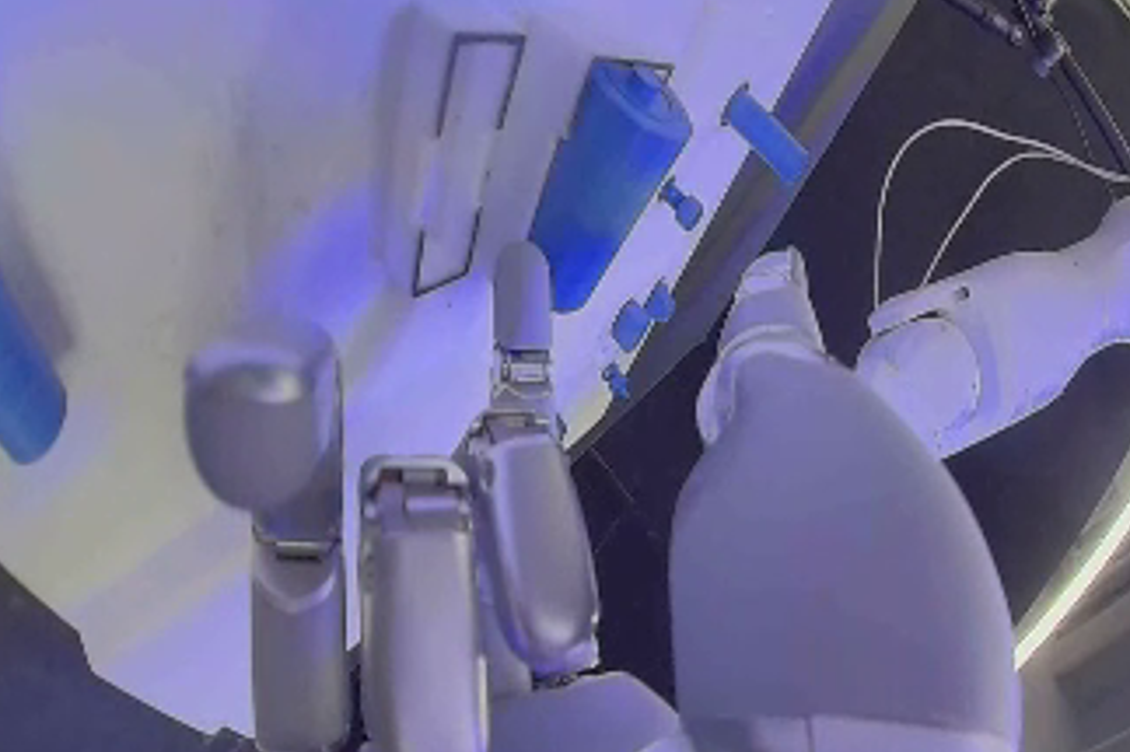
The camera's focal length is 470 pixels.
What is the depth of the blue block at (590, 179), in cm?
12.1
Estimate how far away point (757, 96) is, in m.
0.238
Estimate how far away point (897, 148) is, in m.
0.581
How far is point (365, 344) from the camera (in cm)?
12.2
